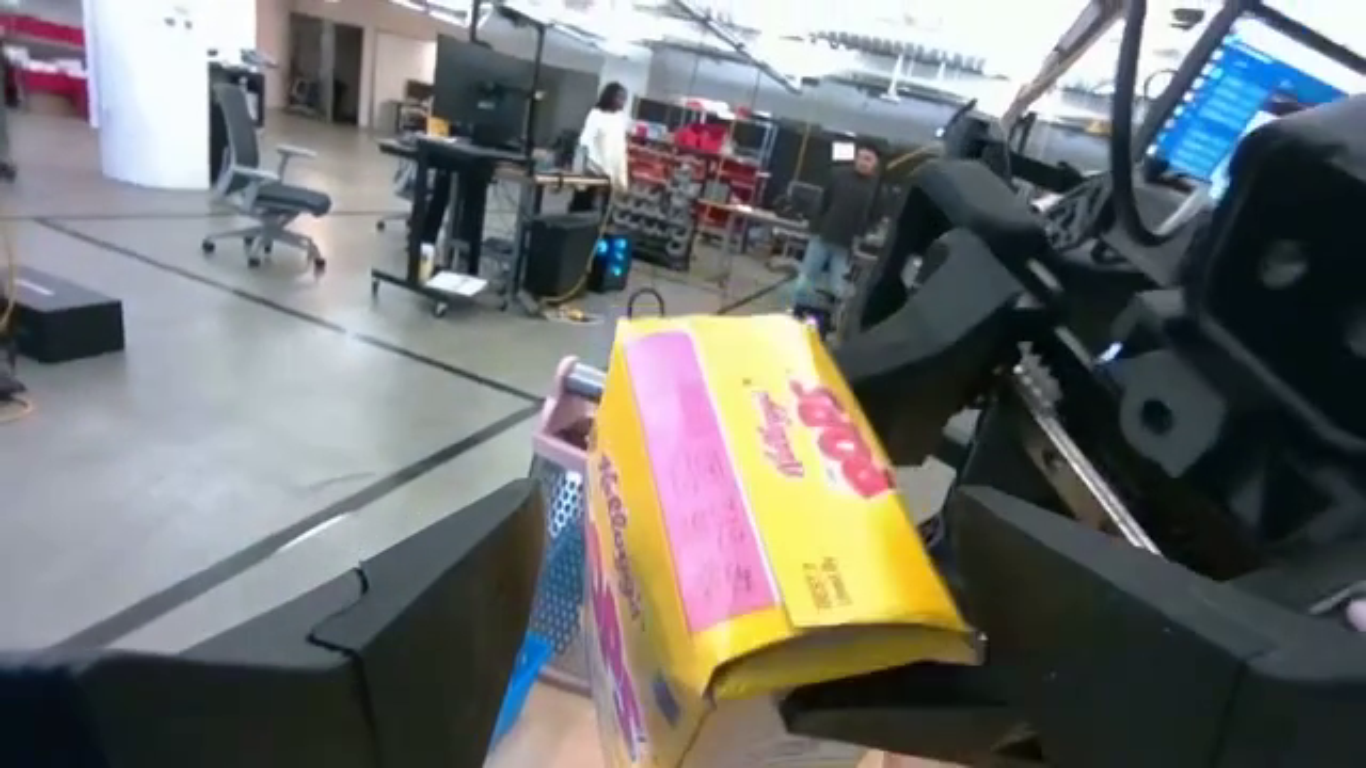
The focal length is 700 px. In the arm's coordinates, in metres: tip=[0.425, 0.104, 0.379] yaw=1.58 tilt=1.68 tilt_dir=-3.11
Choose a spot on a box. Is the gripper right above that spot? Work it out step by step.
Box: pixel (765, 587)
Where the gripper would land: (752, 511)
Gap right in the image ≈ -0.001 m
Gap up in the image ≈ -0.024 m
Image right, in the arm's axes = (cos(yaw), sin(yaw)) = (cos(1.58), sin(1.58)) = (-0.009, 1.000)
Image up, in the arm's axes = (-sin(yaw), cos(yaw)) = (-1.000, -0.009)
Move = gap right · image right + gap up · image up = -0.001 · (-0.009, 1.000) + (-0.024) · (-1.000, -0.009) = (0.024, -0.001) m
Goal = tip + move = (0.425, 0.104) + (0.024, -0.001) = (0.449, 0.103) m
Distance to move = √(0.024² + (-0.001)²) = 0.024 m
Lined up (within 0.02 m)? 0.024 ≥ 0.02, so no
